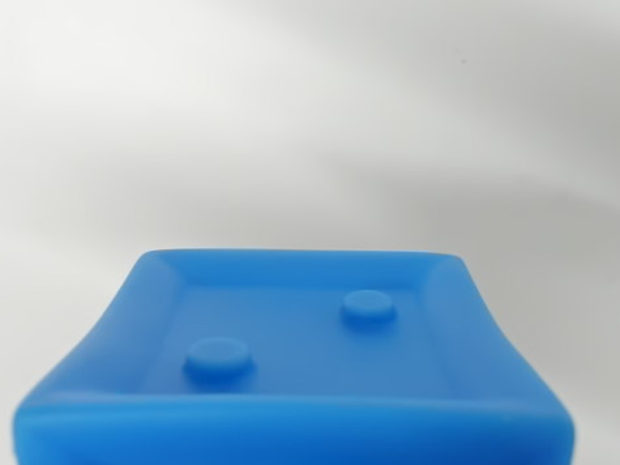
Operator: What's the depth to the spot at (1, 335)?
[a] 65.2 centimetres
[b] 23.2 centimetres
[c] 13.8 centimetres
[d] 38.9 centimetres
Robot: b
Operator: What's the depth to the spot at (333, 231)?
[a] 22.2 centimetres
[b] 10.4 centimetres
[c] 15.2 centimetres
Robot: a
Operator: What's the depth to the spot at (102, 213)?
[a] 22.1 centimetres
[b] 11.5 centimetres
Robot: a
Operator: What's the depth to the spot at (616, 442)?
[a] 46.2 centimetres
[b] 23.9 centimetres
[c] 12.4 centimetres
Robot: b
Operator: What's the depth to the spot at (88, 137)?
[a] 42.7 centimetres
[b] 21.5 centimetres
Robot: b
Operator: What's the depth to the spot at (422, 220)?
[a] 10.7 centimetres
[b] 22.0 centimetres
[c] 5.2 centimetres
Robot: b
